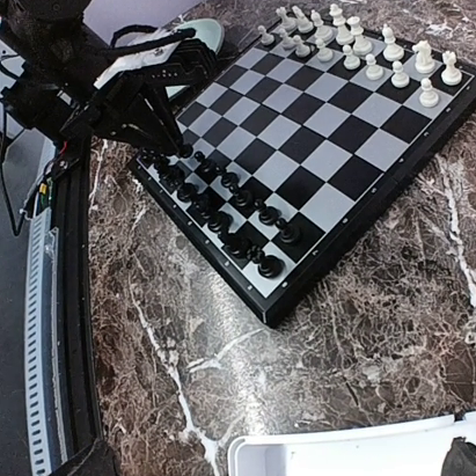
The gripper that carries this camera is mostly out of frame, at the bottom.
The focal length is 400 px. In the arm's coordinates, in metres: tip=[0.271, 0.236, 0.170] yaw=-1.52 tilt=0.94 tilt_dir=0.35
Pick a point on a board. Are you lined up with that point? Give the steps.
Board: pixel (324, 143)
Going straight down, the gripper lands at: (375, 452)
Gap right in the picture ≈ -0.015 m
Gap up in the picture ≈ 0.238 m
Picture right, in the arm's axes = (cos(yaw), sin(yaw)) = (cos(-1.52), sin(-1.52)) = (0.051, -0.999)
Picture up, in the arm's axes = (-sin(yaw), cos(yaw)) = (0.999, 0.051)
Move = gap right · picture right + gap up · picture up = -0.015 · (0.051, -0.999) + 0.238 · (0.999, 0.051) = (0.237, 0.027) m
Target = tip + move = (0.271, 0.236) + (0.237, 0.027) = (0.508, 0.263) m
Distance to move = √(0.237² + 0.027²) = 0.239 m
Lined up (within 0.02 m)? 0.239 ≥ 0.02, so no
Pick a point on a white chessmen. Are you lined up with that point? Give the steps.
White chessmen: pixel (453, 75)
Going straight down, the gripper lands at: (375, 452)
Gap right in the picture ≈ 0.105 m
Gap up in the picture ≈ 0.274 m
Picture right, in the arm's axes = (cos(yaw), sin(yaw)) = (cos(-1.52), sin(-1.52)) = (0.051, -0.999)
Picture up, in the arm's axes = (-sin(yaw), cos(yaw)) = (0.999, 0.051)
Move = gap right · picture right + gap up · picture up = 0.105 · (0.051, -0.999) + 0.274 · (0.999, 0.051) = (0.279, -0.091) m
Target = tip + move = (0.271, 0.236) + (0.279, -0.091) = (0.550, 0.145) m
Distance to move = √(0.279² + (-0.091)²) = 0.293 m
Lined up (within 0.02 m)? 0.293 ≥ 0.02, so no
